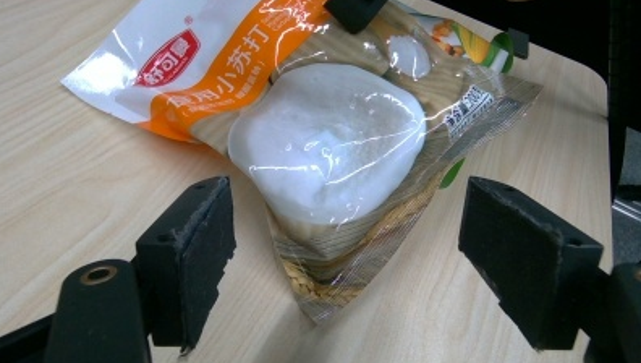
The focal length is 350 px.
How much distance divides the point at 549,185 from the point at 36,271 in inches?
10.60

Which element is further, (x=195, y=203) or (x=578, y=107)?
(x=578, y=107)

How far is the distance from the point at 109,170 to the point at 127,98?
4.8 cm

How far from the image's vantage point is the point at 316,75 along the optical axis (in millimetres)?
175

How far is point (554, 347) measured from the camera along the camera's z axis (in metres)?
0.073

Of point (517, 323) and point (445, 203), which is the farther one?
point (445, 203)

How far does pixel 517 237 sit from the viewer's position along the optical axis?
8.0 centimetres

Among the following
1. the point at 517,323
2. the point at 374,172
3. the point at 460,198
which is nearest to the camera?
the point at 517,323

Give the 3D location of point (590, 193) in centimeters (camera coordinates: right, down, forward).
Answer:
(16.8, 0.8, 22.0)

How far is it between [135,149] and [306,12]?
0.117 m

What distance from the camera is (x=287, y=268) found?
149mm

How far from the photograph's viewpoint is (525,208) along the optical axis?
0.080m

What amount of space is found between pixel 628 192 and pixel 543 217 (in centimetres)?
146.3

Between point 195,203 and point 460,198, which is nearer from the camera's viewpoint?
point 195,203

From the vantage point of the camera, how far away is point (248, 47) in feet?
0.622

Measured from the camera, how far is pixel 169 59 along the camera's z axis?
8.01 inches

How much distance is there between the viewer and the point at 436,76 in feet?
0.570

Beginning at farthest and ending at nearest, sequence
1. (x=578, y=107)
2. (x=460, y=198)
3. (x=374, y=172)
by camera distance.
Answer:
1. (x=578, y=107)
2. (x=460, y=198)
3. (x=374, y=172)

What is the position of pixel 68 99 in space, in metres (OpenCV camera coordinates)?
(-0.142, -0.046, 0.195)

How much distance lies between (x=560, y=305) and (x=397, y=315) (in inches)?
3.56

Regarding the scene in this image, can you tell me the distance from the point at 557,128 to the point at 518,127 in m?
0.033

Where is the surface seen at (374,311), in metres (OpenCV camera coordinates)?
(0.023, 0.056, 0.153)

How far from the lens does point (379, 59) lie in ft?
0.585
